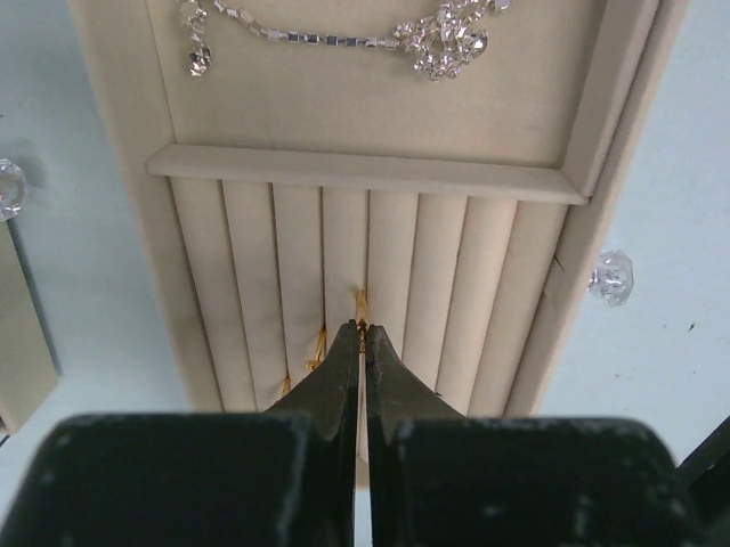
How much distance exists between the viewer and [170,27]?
0.121 m

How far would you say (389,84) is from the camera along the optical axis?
12.5cm

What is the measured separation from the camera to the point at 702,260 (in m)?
0.155

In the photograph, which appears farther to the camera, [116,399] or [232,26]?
[116,399]

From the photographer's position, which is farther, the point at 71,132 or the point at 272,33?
the point at 71,132

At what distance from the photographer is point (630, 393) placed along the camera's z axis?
0.195 meters

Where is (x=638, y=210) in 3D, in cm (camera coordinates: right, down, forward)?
(8.9, -2.2, 14.6)

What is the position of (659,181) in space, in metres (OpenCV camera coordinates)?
(0.092, -0.030, 0.140)

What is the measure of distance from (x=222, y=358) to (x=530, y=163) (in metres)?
0.134

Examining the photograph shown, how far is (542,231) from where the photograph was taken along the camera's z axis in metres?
0.137

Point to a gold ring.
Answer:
(361, 303)

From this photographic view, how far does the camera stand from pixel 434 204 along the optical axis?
135mm

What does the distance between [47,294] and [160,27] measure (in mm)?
127

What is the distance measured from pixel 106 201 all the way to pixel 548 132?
0.150m

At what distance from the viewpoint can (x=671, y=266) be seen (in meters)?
0.157

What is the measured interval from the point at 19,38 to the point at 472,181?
0.139 meters

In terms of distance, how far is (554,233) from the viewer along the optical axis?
0.136 meters

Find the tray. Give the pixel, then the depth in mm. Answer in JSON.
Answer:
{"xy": [456, 296], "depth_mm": 156}

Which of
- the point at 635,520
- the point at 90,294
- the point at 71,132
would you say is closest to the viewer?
the point at 635,520
